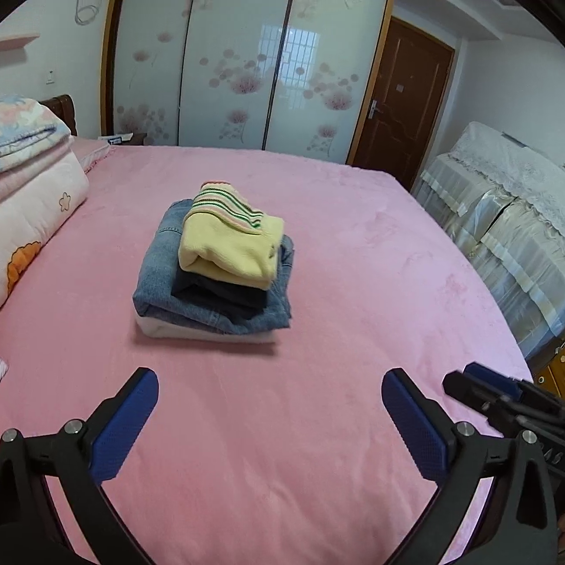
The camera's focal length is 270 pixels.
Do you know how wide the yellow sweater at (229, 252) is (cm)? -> 15 cm
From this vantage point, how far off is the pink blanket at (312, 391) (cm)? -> 42 cm
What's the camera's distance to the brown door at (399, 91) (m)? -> 1.89 m
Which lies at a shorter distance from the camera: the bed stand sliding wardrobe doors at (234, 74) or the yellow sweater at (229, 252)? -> the yellow sweater
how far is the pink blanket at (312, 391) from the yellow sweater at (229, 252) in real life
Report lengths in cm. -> 26 cm
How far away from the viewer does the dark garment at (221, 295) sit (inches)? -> 16 in
